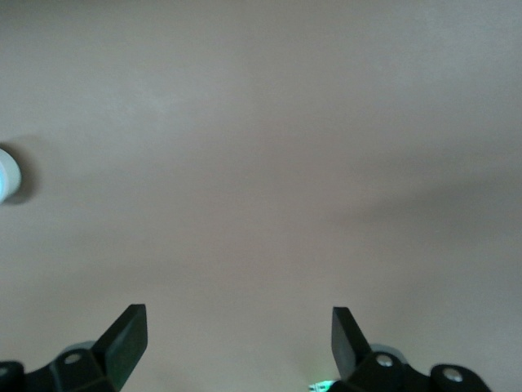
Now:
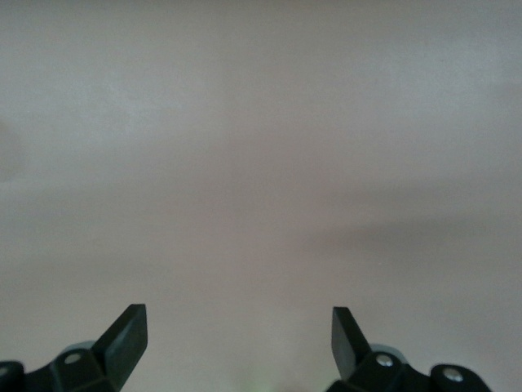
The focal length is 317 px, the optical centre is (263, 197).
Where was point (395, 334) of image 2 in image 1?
[461, 305]
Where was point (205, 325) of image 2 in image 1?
[259, 313]
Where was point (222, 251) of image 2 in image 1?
[268, 237]
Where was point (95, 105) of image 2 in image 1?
[123, 107]
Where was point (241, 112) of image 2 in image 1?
[270, 91]
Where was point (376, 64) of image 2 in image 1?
[411, 15]
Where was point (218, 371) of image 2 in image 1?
[278, 357]
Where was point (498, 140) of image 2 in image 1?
out of view
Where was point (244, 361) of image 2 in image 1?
[303, 346]
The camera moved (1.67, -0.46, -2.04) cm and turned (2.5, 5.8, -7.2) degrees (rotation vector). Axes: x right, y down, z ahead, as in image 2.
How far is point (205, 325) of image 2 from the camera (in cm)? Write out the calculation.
In image 1: (259, 313)
Lens distortion: small
With the camera's turn undone = (259, 313) rotated by (-2.5, -5.8, 7.2) degrees = (211, 327)
Shift in x = 211 - 205 = 6 px, too small to triangulate
Depth ≈ 64.1 cm
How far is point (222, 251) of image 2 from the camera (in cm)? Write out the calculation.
In image 1: (268, 237)
Lens distortion: small
With the camera's turn undone = (268, 237) rotated by (-2.5, -5.8, 7.2) degrees = (230, 250)
Shift in x = 230 - 222 = 8 px, too small to triangulate
Depth ≈ 60.8 cm
